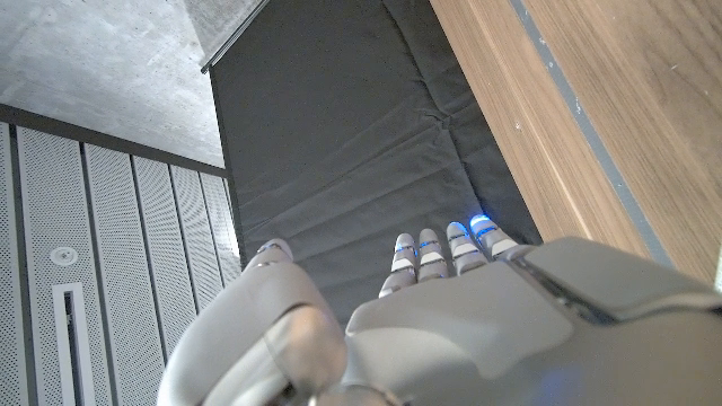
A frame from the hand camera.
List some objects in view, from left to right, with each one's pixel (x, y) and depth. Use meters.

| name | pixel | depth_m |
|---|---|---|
| black fabric curtain | [348, 128] | 0.767 |
| wooden panel | [560, 179] | 0.327 |

